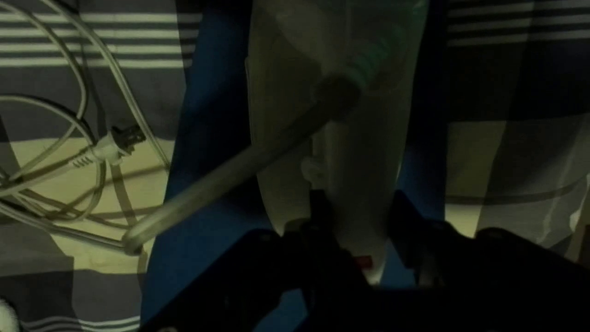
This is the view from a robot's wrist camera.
Say the depth of the point at (178, 248).

From the viewpoint of this photo, the point at (178, 248) is 31.4 centimeters away.

The point at (519, 205) — depth?

In this image, the depth of the point at (519, 205) is roughly 31.5 centimeters.

Which sits in front relative to the camera, the point at (165, 133) or the point at (203, 54)?

Weighing the point at (165, 133) against the point at (203, 54) for camera distance, the nearer is the point at (203, 54).

Tell me how far into the scene the point at (136, 180) sits, measured from the camera.

From where the picture was taken, the point at (136, 180) is about 30.0 centimeters away.

Give the depth of the point at (387, 186) relative to the camera.

Relative to the camera, the point at (387, 186) sits at a depth of 14.9 centimeters.

Where along the depth axis is the point at (195, 176), counting from the camera?

From the viewpoint of this photo, the point at (195, 176) is 27.6 centimeters away.

